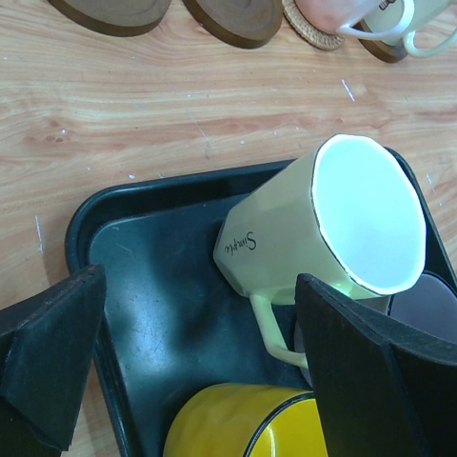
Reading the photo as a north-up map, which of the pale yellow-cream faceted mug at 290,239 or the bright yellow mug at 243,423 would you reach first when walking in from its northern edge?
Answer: the pale yellow-cream faceted mug
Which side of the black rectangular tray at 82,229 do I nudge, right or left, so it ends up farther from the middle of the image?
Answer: right
